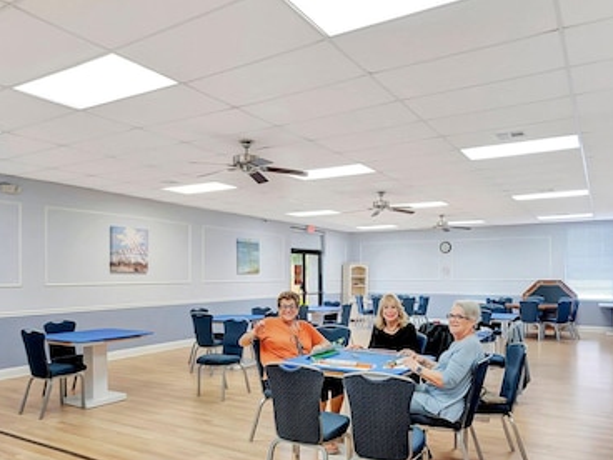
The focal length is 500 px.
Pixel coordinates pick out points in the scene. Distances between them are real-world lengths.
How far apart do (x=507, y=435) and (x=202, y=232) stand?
311 inches

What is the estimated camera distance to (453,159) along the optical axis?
19.9ft

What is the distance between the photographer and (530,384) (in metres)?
6.42

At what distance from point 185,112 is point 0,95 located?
4.61 feet

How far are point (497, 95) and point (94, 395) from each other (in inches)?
203

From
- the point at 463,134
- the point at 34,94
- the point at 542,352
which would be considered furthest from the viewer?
the point at 542,352

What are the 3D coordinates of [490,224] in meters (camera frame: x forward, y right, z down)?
(13.70, 5.05, -0.13)

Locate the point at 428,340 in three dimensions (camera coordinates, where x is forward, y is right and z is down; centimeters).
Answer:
(454, 113, 103)

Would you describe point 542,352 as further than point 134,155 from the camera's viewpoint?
Yes

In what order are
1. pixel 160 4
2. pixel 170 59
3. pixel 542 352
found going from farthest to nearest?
pixel 542 352 > pixel 170 59 > pixel 160 4

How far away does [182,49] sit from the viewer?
3.27m

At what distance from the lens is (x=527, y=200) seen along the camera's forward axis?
9300 millimetres

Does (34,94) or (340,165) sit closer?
(34,94)

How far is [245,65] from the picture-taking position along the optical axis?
349 cm

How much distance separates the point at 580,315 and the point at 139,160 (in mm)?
11705

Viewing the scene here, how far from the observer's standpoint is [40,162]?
6.41 m

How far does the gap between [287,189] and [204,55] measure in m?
4.83

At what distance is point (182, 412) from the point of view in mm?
5241

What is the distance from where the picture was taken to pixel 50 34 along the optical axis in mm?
3095

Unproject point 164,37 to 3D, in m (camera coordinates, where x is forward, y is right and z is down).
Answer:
(3.12, -0.84, -1.13)

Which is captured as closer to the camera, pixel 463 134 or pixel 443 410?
pixel 443 410

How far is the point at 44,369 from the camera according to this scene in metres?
5.03

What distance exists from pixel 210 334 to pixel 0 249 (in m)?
3.19
